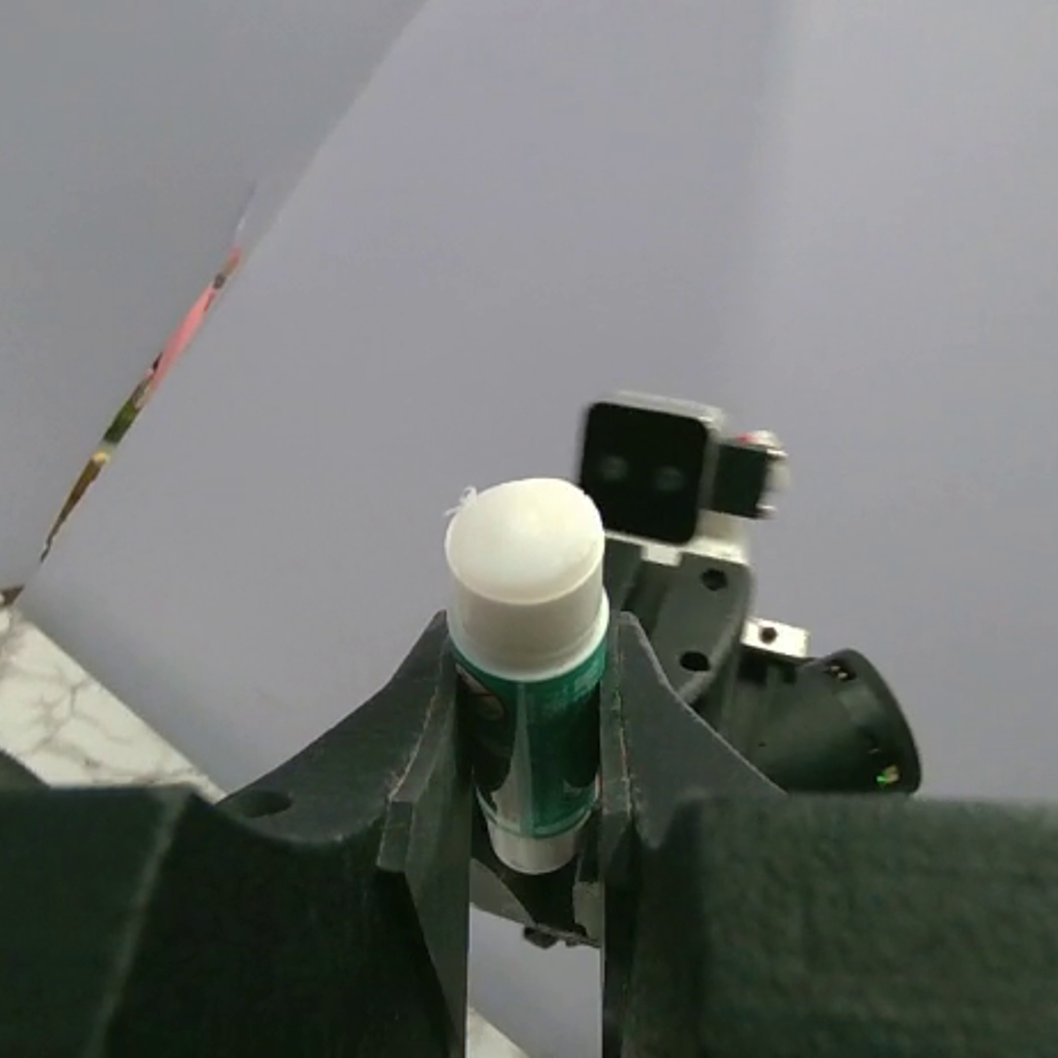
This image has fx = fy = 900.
open gripper how much for the green-and-white glue tube seen at (525, 541) in millimetres? No need to be exact. Answer: 18 mm
depth from camera for the green-and-white glue tube seen at (525, 541)
(in millimetres) No need to be exact. Answer: 99 mm
